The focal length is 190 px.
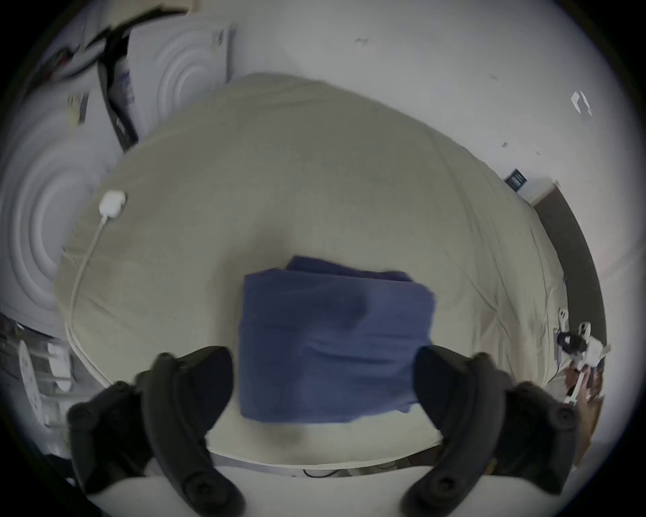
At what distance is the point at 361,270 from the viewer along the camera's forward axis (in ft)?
0.871

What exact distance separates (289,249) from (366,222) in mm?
142

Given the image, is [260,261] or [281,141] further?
[281,141]

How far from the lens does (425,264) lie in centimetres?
30.9

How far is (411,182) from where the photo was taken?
0.427 metres

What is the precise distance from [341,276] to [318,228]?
8.1 centimetres

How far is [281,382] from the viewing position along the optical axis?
15.9 cm

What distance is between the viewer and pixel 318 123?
1.469ft

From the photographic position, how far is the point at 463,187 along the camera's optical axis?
22.35 inches

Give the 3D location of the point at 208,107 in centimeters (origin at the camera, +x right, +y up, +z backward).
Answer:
(-33.7, 44.3, -37.4)

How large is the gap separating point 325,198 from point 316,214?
0.041 meters

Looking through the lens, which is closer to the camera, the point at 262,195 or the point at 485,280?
the point at 262,195

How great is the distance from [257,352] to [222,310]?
6.7cm

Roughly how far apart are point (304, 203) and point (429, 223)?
269 millimetres

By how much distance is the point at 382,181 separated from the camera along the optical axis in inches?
15.08

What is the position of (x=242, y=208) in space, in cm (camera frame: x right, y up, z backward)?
(-11.8, 7.3, -25.7)

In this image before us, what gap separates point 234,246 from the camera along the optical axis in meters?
0.230

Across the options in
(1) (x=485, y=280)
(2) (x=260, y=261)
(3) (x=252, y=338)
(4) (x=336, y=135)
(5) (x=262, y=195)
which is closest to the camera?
(3) (x=252, y=338)

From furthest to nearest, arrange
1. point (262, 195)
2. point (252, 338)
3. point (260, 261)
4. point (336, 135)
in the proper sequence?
point (336, 135) → point (262, 195) → point (260, 261) → point (252, 338)

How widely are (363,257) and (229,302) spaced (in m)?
0.190

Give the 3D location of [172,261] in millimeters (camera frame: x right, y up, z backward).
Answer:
(-194, -2, -197)

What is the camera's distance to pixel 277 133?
1.215 ft

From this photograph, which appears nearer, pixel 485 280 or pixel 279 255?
pixel 279 255
